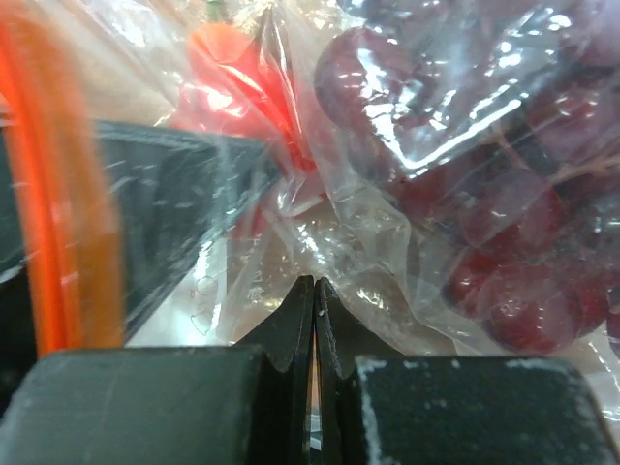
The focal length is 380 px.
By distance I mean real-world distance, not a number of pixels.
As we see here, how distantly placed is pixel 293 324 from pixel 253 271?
90 millimetres

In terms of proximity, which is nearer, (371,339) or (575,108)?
(371,339)

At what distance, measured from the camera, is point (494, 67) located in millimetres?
110

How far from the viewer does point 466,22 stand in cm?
11.3

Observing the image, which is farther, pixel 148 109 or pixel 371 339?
pixel 148 109

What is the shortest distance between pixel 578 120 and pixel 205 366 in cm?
12.2

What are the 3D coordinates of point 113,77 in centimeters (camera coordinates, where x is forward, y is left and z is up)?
(17.7, 9.6, 7.5)

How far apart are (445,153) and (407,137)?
0.012 m

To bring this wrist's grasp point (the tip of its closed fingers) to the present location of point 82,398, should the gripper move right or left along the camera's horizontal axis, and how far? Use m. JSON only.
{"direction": "left", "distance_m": 0.018}

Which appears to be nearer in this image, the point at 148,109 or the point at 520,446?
the point at 520,446

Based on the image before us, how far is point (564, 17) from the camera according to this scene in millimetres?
106

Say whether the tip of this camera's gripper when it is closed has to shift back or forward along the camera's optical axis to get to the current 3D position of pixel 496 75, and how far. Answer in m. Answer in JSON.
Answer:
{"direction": "back", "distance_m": 0.039}

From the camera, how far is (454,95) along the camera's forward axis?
111 mm

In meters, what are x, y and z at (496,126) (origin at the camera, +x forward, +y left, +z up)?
(0.112, -0.053, 0.033)

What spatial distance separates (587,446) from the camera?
29mm

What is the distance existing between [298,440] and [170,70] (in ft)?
0.562

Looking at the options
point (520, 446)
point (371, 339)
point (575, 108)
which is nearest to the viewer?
point (520, 446)

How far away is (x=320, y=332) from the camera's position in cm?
9.3

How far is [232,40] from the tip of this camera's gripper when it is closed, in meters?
0.108

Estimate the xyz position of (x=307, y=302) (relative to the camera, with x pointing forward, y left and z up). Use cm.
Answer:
(11.4, 0.3, -1.9)

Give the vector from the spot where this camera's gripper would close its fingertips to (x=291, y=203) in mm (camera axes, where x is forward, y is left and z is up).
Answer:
(12, 10, 33)

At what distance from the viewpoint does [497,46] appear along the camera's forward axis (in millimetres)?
111

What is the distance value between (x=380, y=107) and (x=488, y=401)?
0.097 meters

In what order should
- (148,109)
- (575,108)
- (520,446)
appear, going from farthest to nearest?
(148,109)
(575,108)
(520,446)

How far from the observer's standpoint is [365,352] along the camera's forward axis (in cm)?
8.0

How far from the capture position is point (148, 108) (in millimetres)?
177

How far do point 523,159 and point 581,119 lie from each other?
0.059 feet
